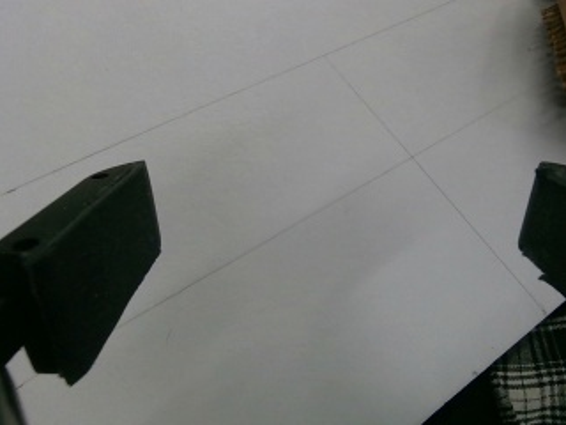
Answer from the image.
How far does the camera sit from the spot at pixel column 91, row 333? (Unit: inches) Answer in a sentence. The spot at pixel column 91, row 333 appears at a camera distance of 2.8 in.
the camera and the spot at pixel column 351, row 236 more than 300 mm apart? no
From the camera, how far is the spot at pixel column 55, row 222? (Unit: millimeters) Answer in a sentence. The distance from the camera to the spot at pixel column 55, row 222 is 67 mm.
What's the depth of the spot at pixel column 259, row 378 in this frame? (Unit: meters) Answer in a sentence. Looking through the camera, the spot at pixel column 259, row 378 is about 0.166 m away.
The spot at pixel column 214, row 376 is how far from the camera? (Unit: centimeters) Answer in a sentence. In this image, the depth of the spot at pixel column 214, row 376 is roughly 16.6 cm.
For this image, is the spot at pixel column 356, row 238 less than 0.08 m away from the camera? no
